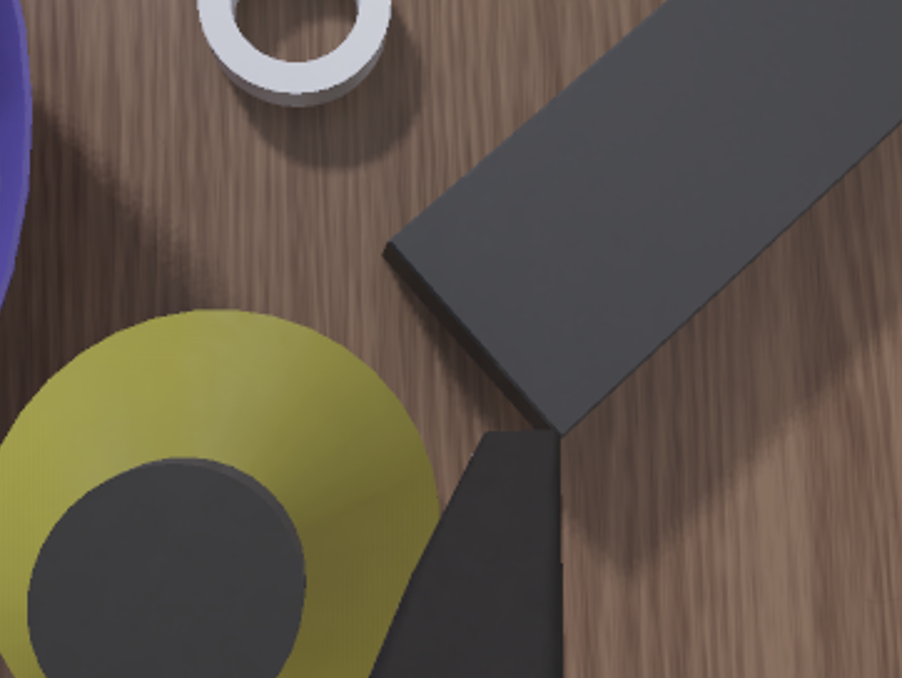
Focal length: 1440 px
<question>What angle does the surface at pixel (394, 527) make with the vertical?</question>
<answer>about 28 degrees</answer>
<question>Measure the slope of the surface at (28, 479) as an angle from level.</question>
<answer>about 62 degrees</answer>
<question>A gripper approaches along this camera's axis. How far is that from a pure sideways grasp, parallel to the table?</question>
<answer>about 85 degrees</answer>
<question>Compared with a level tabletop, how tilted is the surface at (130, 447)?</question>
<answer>about 62 degrees</answer>
